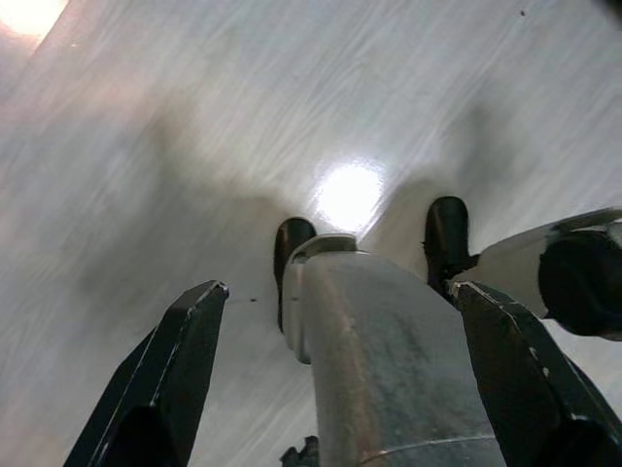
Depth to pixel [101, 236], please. About 58.4 centimeters.
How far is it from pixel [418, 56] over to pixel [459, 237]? About 27.5 centimeters.
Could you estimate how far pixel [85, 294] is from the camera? About 59.3 centimeters.
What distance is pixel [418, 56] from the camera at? About 58.8 centimeters.
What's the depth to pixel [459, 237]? About 58.5 centimeters.
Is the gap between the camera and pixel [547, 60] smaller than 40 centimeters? No.
